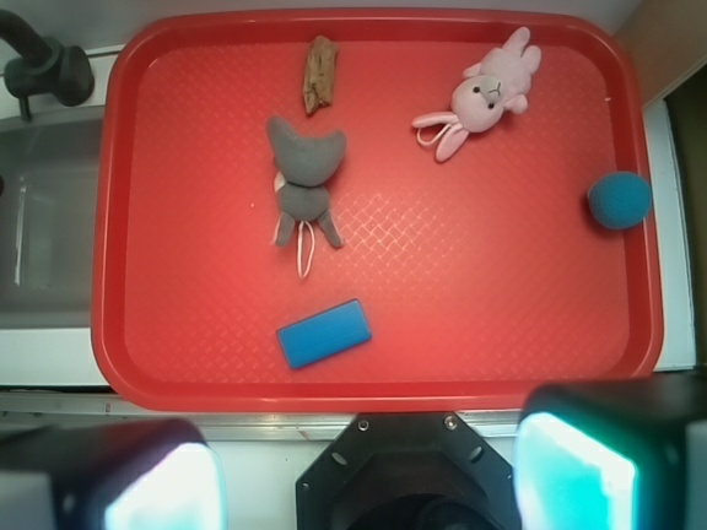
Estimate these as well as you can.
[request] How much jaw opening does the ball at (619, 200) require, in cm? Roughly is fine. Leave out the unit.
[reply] 4
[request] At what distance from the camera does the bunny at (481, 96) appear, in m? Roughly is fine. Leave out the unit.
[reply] 0.29
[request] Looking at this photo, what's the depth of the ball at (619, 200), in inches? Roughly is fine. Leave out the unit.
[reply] 11
